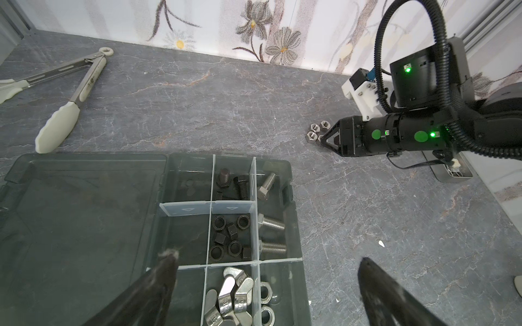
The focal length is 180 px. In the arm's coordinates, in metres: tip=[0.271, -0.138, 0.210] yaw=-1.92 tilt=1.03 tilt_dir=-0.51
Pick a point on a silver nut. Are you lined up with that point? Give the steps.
Silver nut: at (310, 136)
Going straight down, the gripper lands at: (230, 274)
Gap right in the image ≈ 0.163 m
Gap up in the image ≈ 0.262 m
Image right, in the arm's axes = (cos(yaw), sin(yaw)) = (cos(-1.92), sin(-1.92)) = (-0.342, -0.940)
Image up, in the arm's axes = (-sin(yaw), cos(yaw)) = (0.940, -0.342)
Move = gap right · image right + gap up · image up = 0.163 · (-0.342, -0.940) + 0.262 · (0.940, -0.342) = (0.191, -0.243) m
Target = tip + move = (0.271, -0.138) + (0.191, -0.243) = (0.462, -0.381) m
Length of the move = √(0.191² + (-0.243)²) = 0.309 m
Lined up (within 0.02 m)? 0.309 ≥ 0.02, so no
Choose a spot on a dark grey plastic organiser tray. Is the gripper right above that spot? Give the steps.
Dark grey plastic organiser tray: at (86, 228)
Going straight down, the gripper lands at: (230, 274)
Gap right in the image ≈ -0.200 m
Gap up in the image ≈ 0.053 m
Image right, in the arm's axes = (cos(yaw), sin(yaw)) = (cos(-1.92), sin(-1.92)) = (-0.342, -0.940)
Image up, in the arm's axes = (-sin(yaw), cos(yaw)) = (0.940, -0.342)
Move = gap right · image right + gap up · image up = -0.200 · (-0.342, -0.940) + 0.053 · (0.940, -0.342) = (0.118, 0.170) m
Target = tip + move = (0.271, -0.138) + (0.118, 0.170) = (0.389, 0.032) m
Length of the move = √(0.118² + 0.170²) = 0.207 m
Lined up (within 0.02 m)? 0.207 ≥ 0.02, so no
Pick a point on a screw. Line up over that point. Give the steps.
Screw: at (272, 223)
Going straight down, the gripper lands at: (230, 274)
Gap right in the image ≈ 0.061 m
Gap up in the image ≈ 0.067 m
Image right, in the arm's axes = (cos(yaw), sin(yaw)) = (cos(-1.92), sin(-1.92)) = (-0.342, -0.940)
Image up, in the arm's axes = (-sin(yaw), cos(yaw)) = (0.940, -0.342)
Move = gap right · image right + gap up · image up = 0.061 · (-0.342, -0.940) + 0.067 · (0.940, -0.342) = (0.042, -0.080) m
Target = tip + move = (0.271, -0.138) + (0.042, -0.080) = (0.313, -0.218) m
Length of the move = √(0.042² + (-0.080)²) = 0.090 m
Lined up before the move (within 0.02 m)? 0.090 ≥ 0.02, so no
